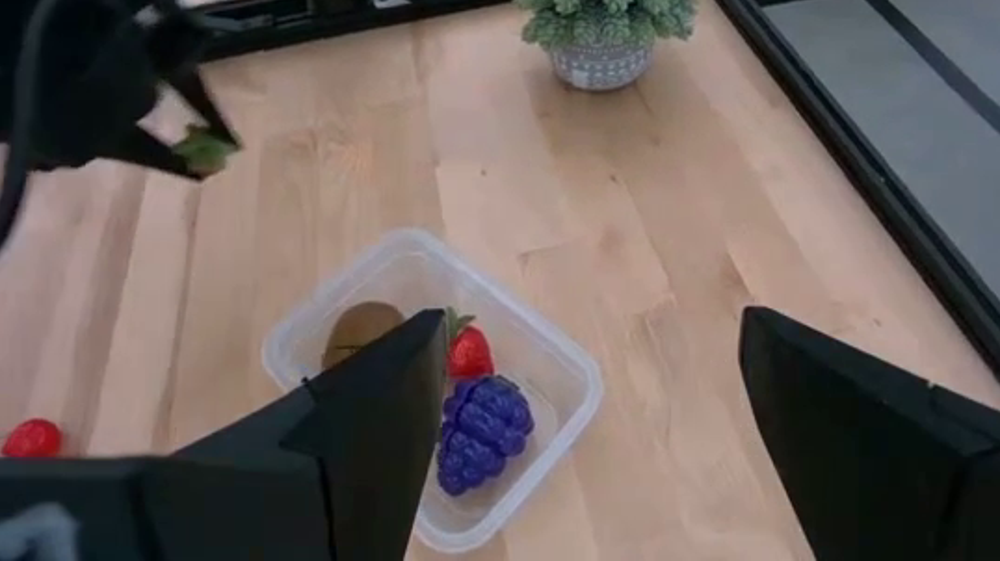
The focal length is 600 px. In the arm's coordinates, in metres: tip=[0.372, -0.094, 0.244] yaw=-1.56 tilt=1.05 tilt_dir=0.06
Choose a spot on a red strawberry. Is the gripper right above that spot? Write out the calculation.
Red strawberry: at (471, 350)
Where the gripper would land: below the image
Gap right in the image ≈ -0.065 m
Gap up in the image ≈ 0.115 m
Image right, in the arm's axes = (cos(yaw), sin(yaw)) = (cos(-1.56), sin(-1.56)) = (0.011, -1.000)
Image up, in the arm's axes = (-sin(yaw), cos(yaw)) = (1.000, 0.011)
Move = gap right × image right + gap up × image up = -0.065 × (0.011, -1.000) + 0.115 × (1.000, 0.011) = (0.114, 0.066) m
Target = tip + move = (0.372, -0.094) + (0.114, 0.066) = (0.486, -0.028) m
Distance to move = √(0.114² + 0.066²) = 0.132 m
Lined up (within 0.02 m)? 0.132 ≥ 0.02, so no
